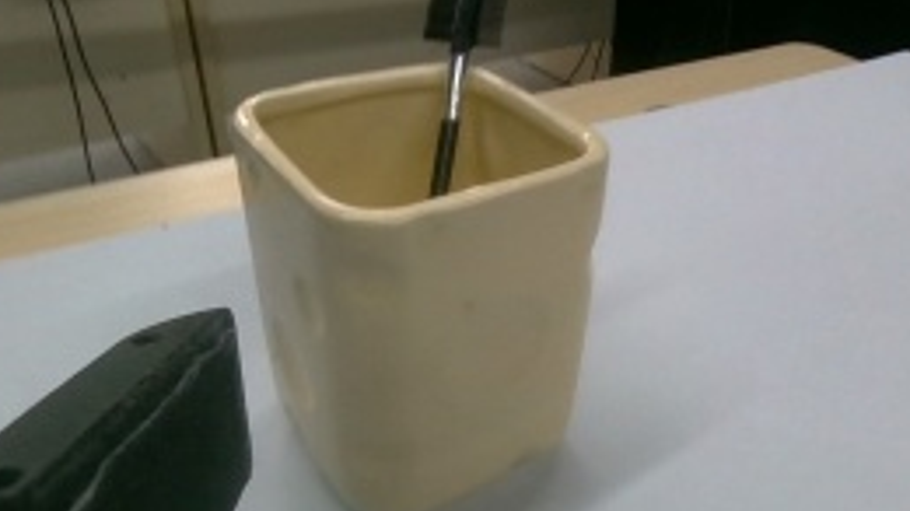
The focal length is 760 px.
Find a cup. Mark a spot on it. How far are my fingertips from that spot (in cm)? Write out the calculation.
Where the fingertips would meet: at (587, 337), depth ~ 11.4 cm
Cup: at (421, 295), depth ~ 17.7 cm
Ahead = object depth - fingertip depth = 17.7 - 11.4 = 6.3 cm
Right of the fingertips ~ -3.3 cm
Down from the fingertips ~ -0.5 cm
Straight-line distance = sqrt(ahead**2 + right**2 + down**2) = sqrt(6.3**2 + (-3.3)**2 + (-0.5)**2) = 7.1 cm
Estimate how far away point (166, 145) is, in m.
1.40
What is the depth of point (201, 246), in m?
0.34
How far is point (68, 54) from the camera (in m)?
1.21
